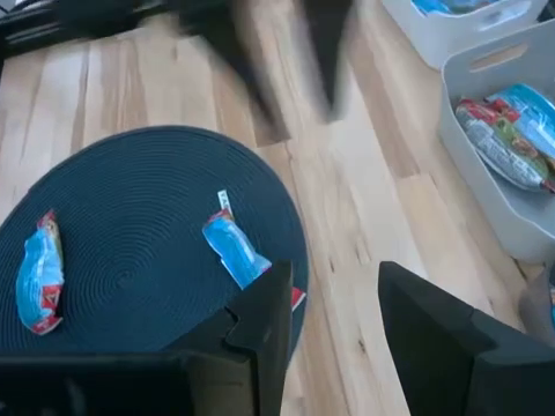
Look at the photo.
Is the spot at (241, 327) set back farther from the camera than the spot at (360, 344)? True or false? False.
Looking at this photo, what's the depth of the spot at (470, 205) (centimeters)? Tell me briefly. About 35.1 cm.
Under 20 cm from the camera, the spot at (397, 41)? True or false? False.
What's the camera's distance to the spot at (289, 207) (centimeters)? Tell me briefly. Approximately 38.9 cm.
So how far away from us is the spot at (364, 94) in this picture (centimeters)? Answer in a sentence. It's about 43.3 cm away.
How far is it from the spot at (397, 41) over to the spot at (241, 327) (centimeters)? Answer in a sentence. The distance is about 47.9 cm.
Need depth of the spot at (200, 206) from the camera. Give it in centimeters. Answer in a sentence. That's 41.3 cm.
